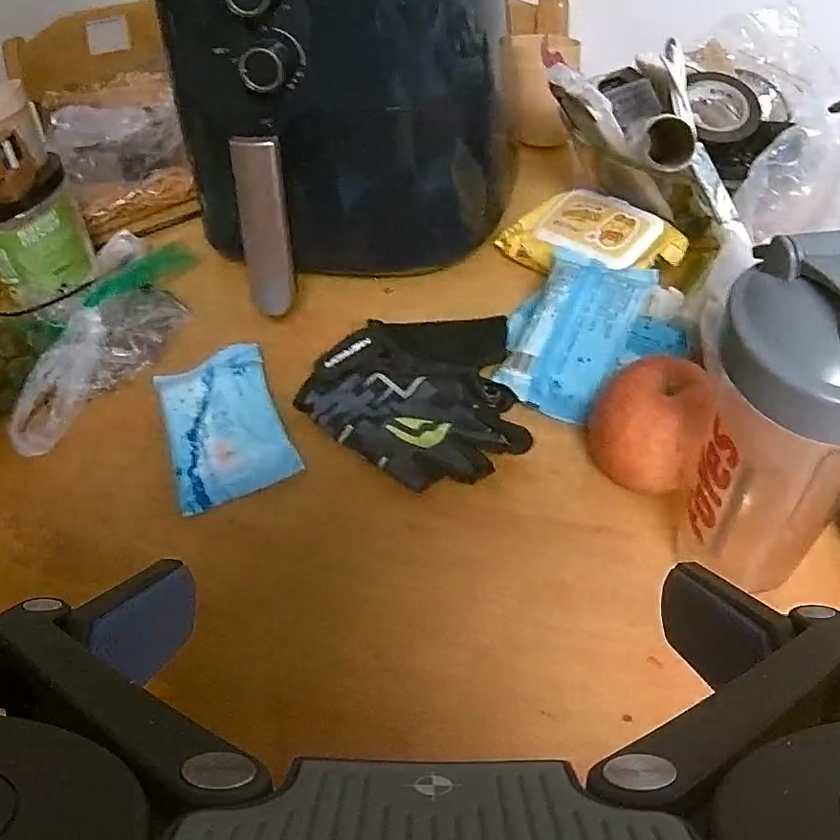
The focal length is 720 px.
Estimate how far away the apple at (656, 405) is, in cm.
39.0
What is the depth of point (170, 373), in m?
0.488
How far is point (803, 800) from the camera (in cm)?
5.5
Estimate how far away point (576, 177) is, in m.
0.608
